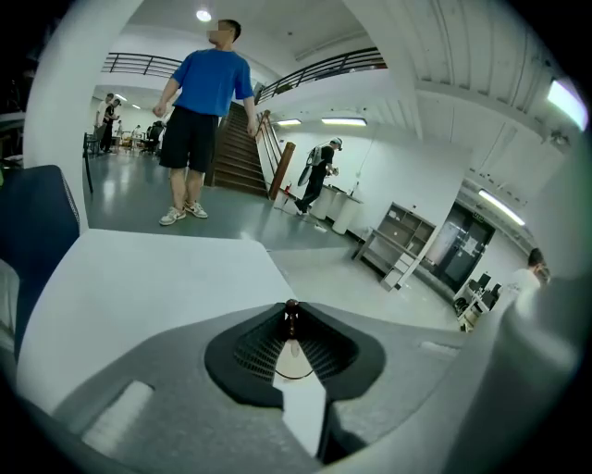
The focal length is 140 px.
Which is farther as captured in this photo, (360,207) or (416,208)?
(360,207)

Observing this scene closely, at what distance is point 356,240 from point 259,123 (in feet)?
15.50

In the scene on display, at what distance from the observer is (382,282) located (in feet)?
7.04

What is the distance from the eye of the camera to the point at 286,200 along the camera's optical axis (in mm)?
3458

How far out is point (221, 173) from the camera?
8.271 ft

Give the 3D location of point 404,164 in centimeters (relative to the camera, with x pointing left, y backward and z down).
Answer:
(-215.7, -212.9, -139.0)

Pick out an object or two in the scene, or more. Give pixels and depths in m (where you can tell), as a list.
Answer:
- spoon (290, 318): 0.090 m
- blue shirt (208, 93)

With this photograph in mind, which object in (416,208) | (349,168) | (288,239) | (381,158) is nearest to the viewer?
(288,239)

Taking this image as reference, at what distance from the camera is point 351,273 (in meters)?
2.14

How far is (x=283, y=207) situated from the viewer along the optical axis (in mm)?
2878

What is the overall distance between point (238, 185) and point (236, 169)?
18.65 inches

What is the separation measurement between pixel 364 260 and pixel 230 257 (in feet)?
9.52

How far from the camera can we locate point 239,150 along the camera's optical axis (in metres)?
3.17

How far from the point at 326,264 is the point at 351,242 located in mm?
931

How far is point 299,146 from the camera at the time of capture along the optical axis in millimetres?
4278

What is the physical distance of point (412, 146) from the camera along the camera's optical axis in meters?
1.98

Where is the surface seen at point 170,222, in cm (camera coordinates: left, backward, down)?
(107.1, -98.4, -11.3)

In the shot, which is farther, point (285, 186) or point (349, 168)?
point (285, 186)
